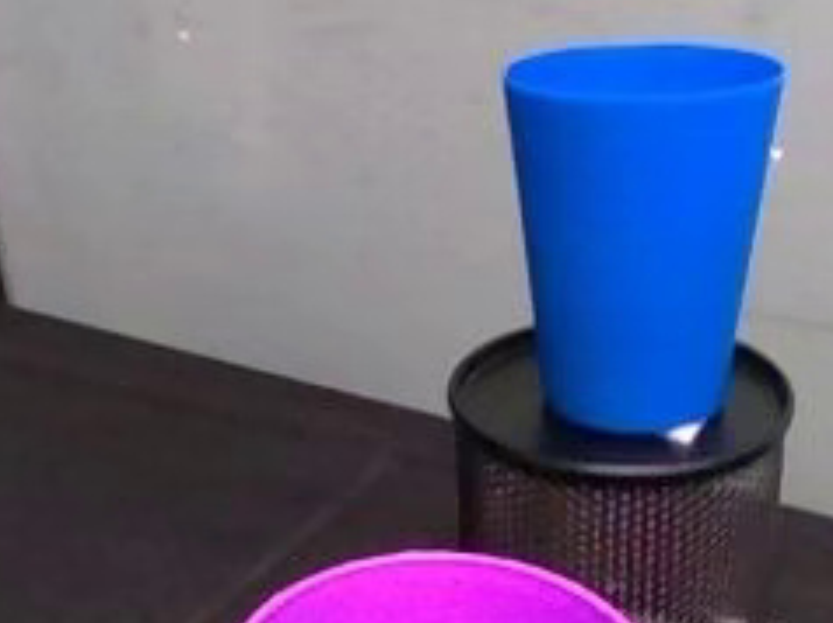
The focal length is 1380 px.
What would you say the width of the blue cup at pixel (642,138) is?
1.9 in

